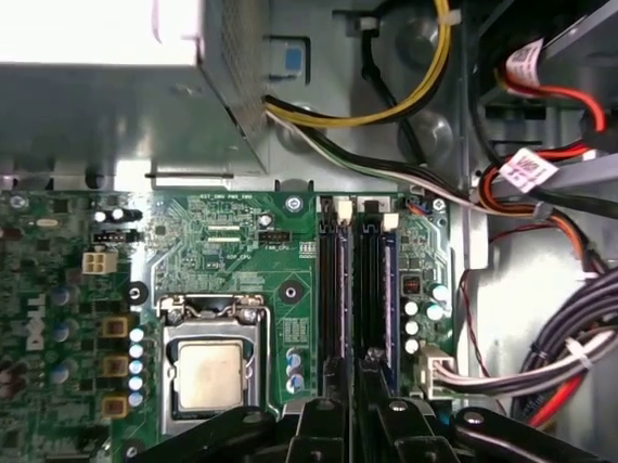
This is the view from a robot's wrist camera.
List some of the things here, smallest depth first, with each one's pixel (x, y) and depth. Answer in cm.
- red cable: [597, 112]; 14.6 cm
- red cable: [578, 149]; 15.5 cm
- red cable: [569, 387]; 16.4 cm
- white power connector: [93, 262]; 19.4 cm
- white power connector: [429, 355]; 19.5 cm
- silver CPU processor: [209, 374]; 20.1 cm
- black cable bundle: [385, 165]; 21.4 cm

